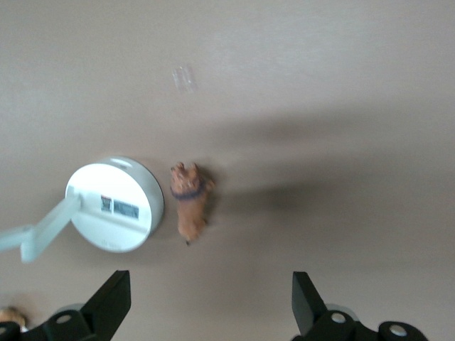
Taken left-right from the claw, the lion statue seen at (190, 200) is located 3.0 centimetres left.
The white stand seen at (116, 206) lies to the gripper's left.
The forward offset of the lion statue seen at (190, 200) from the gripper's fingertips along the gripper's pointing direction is 12.0 centimetres.
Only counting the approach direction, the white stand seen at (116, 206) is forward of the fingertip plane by 18.0 centimetres.
